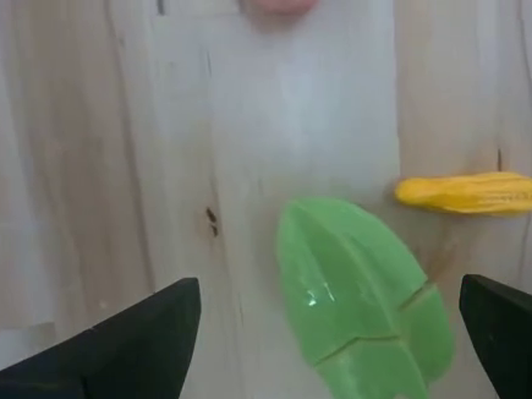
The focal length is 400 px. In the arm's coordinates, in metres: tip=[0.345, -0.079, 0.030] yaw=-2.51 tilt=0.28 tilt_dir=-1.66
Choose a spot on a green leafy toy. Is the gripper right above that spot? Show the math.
Green leafy toy: at (360, 306)
Going straight down, the gripper lands at: (316, 273)
Offset right in the image ~ 0.013 m
Offset up in the image ~ -0.011 m
Image right, in the arm's axes = (cos(yaw), sin(yaw)) = (cos(-2.51), sin(-2.51)) = (-0.807, -0.590)
Image up, in the arm's axes = (-sin(yaw), cos(yaw)) = (0.590, -0.807)
Move = offset right * image right + offset up * image up = 0.013 * (-0.807, -0.590) + (-0.011) * (0.590, -0.807) = (-0.017, 0.001) m
New position = tip + move = (0.345, -0.079) + (-0.017, 0.001) = (0.328, -0.078) m
Length of the move = sqrt((-0.017)**2 + 0.001**2) = 0.017 m
Lined up (within 0.02 m)? 0.017 < 0.02, so yes
